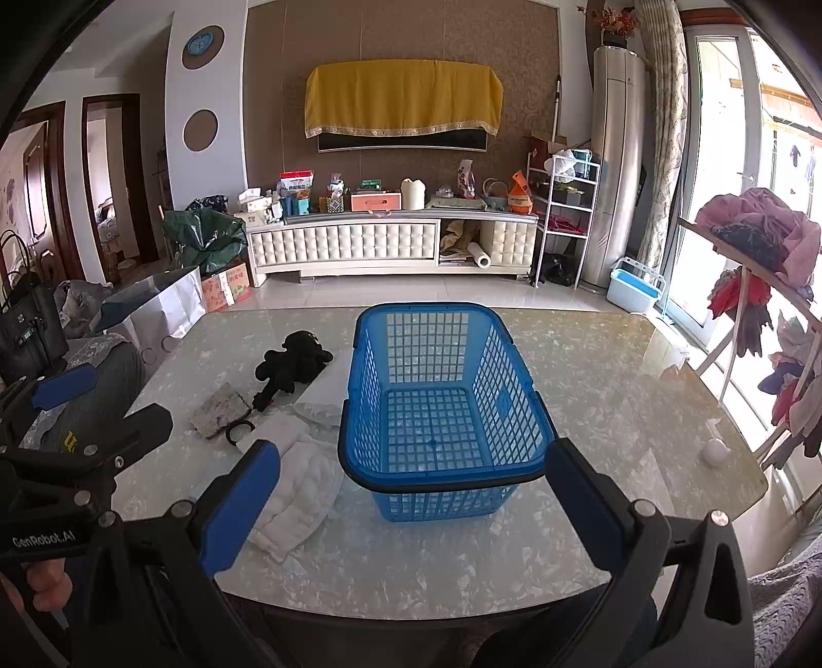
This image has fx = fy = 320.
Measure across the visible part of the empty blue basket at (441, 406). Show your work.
Physical size ≈ 18.0 cm
Edge pixels: (341, 412), (547, 412)
Size in the image = 547 - 341 = 206 px
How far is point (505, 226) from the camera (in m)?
1.634
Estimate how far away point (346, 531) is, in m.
0.288
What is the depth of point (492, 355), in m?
0.382
